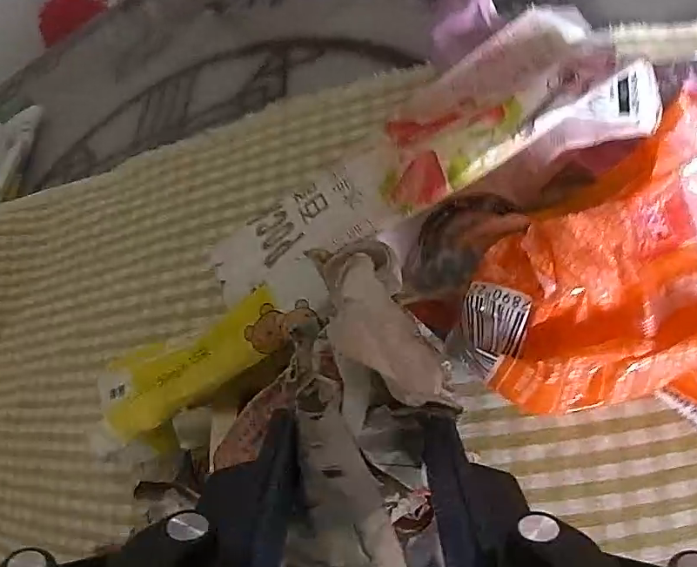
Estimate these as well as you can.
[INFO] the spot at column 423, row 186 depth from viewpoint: 6.2 inches
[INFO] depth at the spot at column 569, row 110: 5.6 inches
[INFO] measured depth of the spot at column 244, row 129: 11.9 inches
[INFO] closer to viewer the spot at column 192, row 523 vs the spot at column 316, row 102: the spot at column 192, row 523
